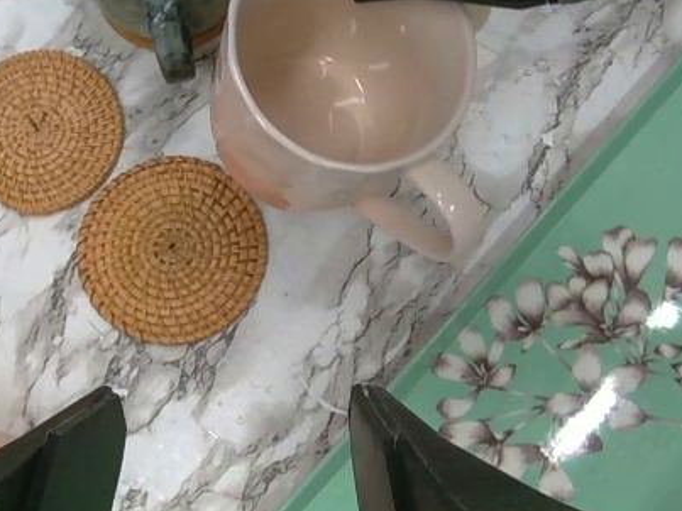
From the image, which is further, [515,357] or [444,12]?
[515,357]

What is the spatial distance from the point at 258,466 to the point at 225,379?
50 millimetres

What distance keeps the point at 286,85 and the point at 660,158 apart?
0.733ft

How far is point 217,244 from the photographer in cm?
37.0

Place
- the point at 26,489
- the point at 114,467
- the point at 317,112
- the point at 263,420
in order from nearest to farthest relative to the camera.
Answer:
the point at 26,489 → the point at 114,467 → the point at 317,112 → the point at 263,420

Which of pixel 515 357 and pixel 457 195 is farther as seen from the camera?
pixel 515 357

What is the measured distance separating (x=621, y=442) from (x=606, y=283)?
8.5 centimetres

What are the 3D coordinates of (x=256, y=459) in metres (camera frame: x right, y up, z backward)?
(-0.046, -0.111, -0.351)

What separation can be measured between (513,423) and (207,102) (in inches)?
9.82

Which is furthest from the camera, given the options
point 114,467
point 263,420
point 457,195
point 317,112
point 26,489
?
point 263,420

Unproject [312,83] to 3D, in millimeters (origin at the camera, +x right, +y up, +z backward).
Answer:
(-13, 74, -295)

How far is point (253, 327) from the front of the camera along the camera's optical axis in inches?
14.39

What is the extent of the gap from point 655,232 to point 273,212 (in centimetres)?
20.9

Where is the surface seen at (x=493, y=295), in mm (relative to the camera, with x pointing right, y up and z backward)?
(82, -22, -372)

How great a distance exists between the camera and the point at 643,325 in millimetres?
371

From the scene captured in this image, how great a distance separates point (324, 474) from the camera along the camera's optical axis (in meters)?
0.340

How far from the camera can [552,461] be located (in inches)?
13.93

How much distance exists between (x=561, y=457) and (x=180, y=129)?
0.278 m

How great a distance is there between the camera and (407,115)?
27.3cm

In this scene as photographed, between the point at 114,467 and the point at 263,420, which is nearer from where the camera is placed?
the point at 114,467

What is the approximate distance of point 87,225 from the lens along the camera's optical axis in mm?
368

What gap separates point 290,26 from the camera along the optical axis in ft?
0.890

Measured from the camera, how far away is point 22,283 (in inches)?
14.33
